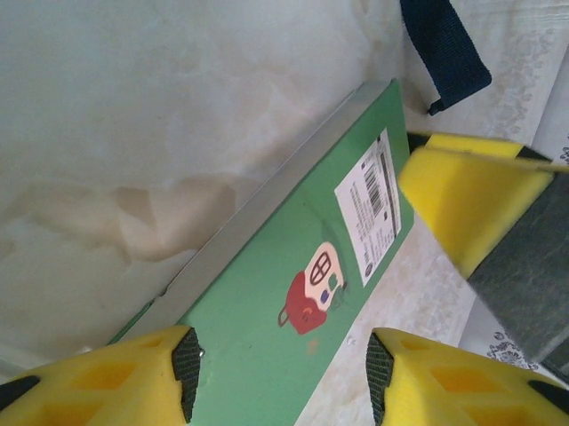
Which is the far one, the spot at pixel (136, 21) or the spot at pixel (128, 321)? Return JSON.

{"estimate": "spot at pixel (128, 321)"}

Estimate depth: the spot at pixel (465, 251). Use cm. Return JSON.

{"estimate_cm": 9.7}

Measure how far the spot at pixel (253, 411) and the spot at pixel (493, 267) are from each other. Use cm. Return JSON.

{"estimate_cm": 9.2}

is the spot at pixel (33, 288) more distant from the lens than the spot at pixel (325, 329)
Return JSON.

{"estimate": false}

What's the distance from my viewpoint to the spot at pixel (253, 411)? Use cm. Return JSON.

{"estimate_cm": 12.3}

